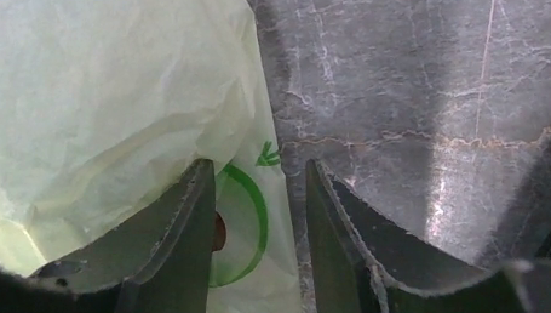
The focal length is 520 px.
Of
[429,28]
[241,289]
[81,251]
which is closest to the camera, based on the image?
[81,251]

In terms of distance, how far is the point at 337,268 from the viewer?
9.0 centimetres

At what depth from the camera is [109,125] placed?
0.131 m

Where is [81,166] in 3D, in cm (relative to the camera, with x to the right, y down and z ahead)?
(-4.8, 0.2, 12.9)

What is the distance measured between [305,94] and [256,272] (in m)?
0.057

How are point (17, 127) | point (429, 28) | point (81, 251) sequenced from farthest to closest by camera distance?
point (429, 28) → point (17, 127) → point (81, 251)

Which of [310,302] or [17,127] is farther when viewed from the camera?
[310,302]

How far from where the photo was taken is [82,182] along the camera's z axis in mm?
130

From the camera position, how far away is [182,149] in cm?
14.2

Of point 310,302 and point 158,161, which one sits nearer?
point 158,161

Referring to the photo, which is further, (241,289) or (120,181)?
(241,289)

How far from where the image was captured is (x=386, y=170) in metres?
0.155

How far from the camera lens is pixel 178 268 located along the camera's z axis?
0.089 m

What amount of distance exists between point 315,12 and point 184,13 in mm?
38

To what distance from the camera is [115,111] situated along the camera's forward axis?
131 mm

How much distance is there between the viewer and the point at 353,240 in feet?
0.290

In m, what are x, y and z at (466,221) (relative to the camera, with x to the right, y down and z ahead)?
(0.055, 0.018, 0.153)

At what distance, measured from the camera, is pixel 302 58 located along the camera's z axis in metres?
0.154

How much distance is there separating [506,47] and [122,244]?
11.3 centimetres

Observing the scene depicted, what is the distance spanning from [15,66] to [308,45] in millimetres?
79

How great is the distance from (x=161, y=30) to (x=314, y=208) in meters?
0.060

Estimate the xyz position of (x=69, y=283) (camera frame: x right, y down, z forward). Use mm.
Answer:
(-27, 17, 70)

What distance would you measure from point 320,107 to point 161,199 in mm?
63
